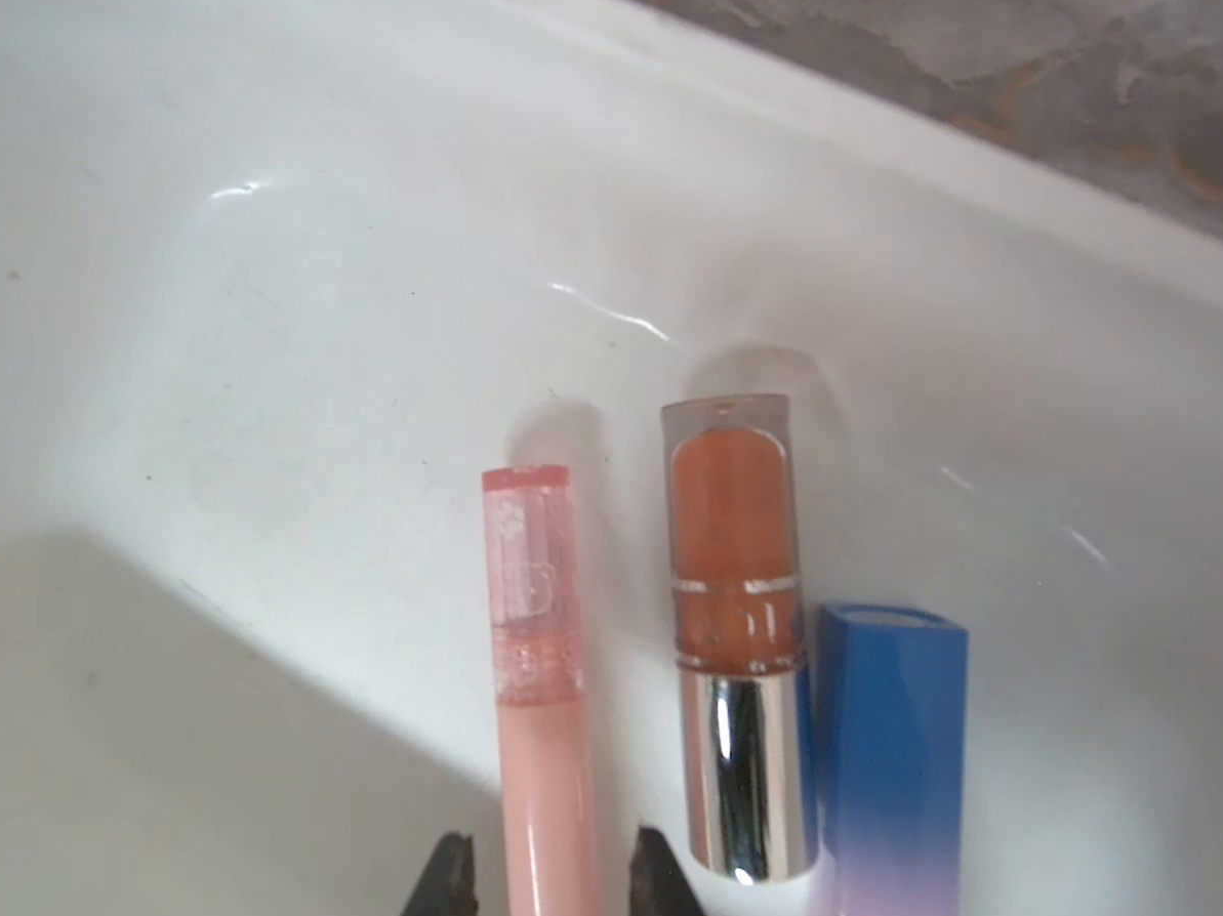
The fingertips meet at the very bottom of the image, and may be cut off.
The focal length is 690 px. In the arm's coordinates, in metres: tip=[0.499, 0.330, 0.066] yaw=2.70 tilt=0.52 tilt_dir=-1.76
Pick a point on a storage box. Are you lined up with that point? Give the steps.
Storage box: at (147, 87)
Where the gripper would land: (594, 758)
Offset right in the picture: about -0.068 m
Offset up in the picture: about 0.111 m
Picture right, in the arm's axes = (cos(yaw), sin(yaw)) = (cos(2.70), sin(2.70)) = (-0.904, 0.427)
Picture up, in the arm's axes = (-sin(yaw), cos(yaw)) = (-0.427, -0.904)
Move = offset right * picture right + offset up * picture up = -0.068 * (-0.904, 0.427) + 0.111 * (-0.427, -0.904) = (0.014, -0.129) m
New position = tip + move = (0.499, 0.330) + (0.014, -0.129) = (0.513, 0.201) m
Length of the move = sqrt(0.014^2 + (-0.129)^2) = 0.130 m
Lined up (within 0.02 m)? 0.130 >= 0.02, so no
